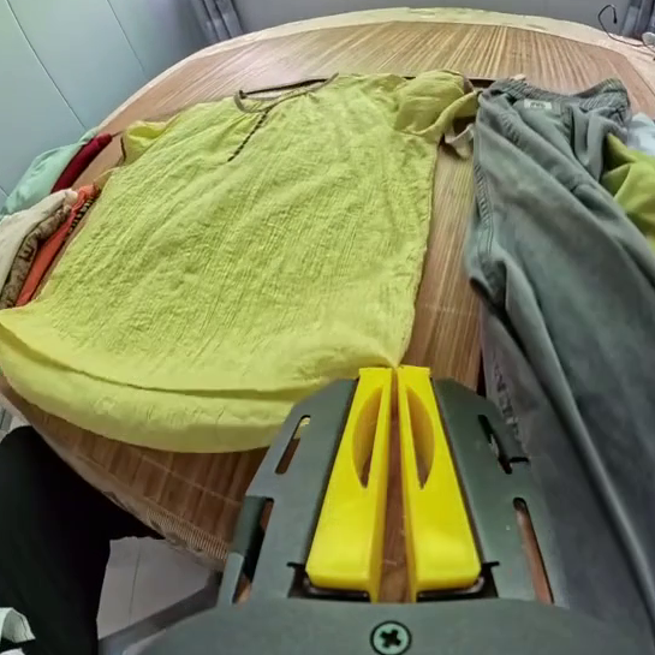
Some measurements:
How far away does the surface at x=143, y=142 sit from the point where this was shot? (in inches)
24.7 in.
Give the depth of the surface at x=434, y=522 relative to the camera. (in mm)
60 mm.
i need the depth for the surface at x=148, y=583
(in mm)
734 mm.
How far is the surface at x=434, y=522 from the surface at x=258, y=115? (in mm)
715 mm.
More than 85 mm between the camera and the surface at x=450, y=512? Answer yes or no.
No.
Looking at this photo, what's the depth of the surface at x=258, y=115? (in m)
0.592 m.
